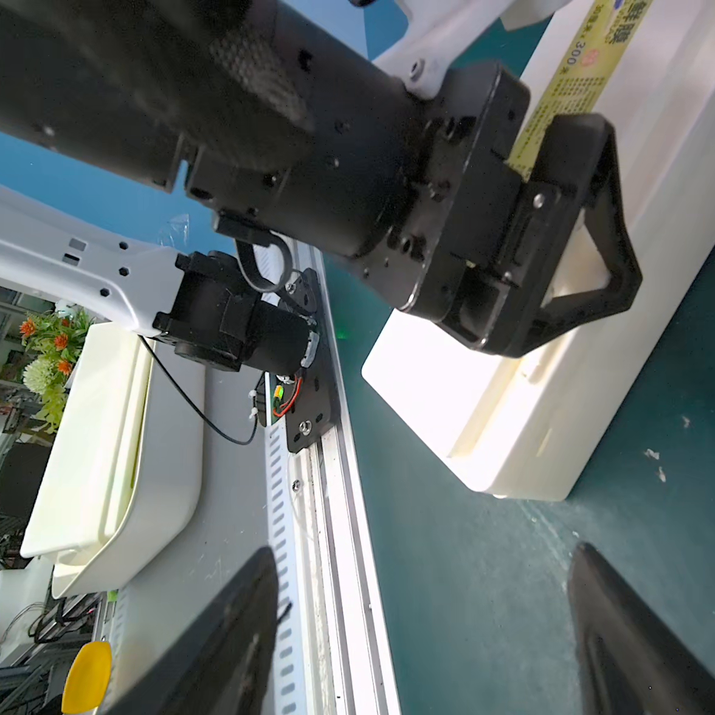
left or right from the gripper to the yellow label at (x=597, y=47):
right
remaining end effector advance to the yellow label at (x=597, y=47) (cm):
16
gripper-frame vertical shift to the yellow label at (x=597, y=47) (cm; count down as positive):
-12
